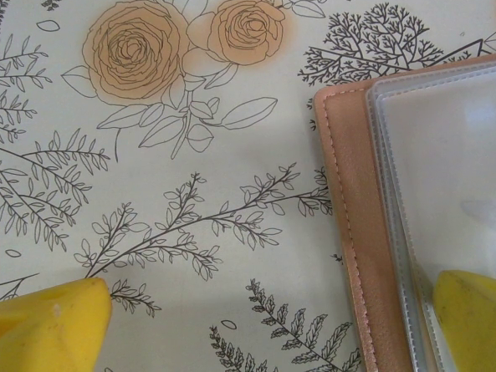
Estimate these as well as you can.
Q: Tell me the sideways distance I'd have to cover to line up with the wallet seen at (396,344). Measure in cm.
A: right by 3.9
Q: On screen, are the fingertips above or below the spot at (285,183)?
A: below
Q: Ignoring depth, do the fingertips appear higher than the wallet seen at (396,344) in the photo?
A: yes
